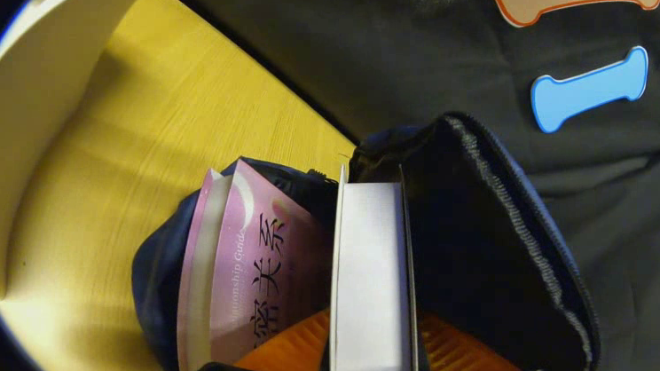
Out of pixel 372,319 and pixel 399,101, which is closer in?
pixel 372,319

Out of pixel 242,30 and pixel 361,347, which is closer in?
pixel 361,347

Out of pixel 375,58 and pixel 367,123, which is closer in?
pixel 375,58

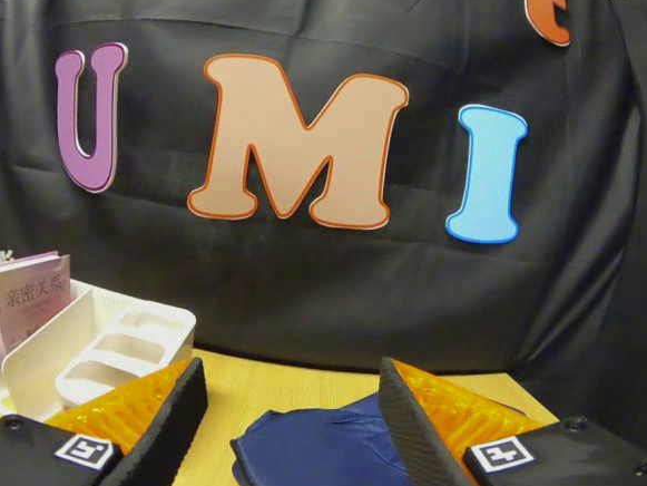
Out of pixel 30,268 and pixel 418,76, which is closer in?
pixel 30,268

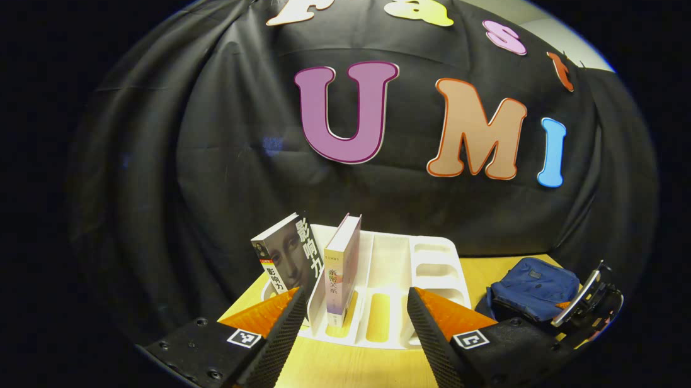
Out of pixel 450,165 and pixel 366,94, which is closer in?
pixel 366,94

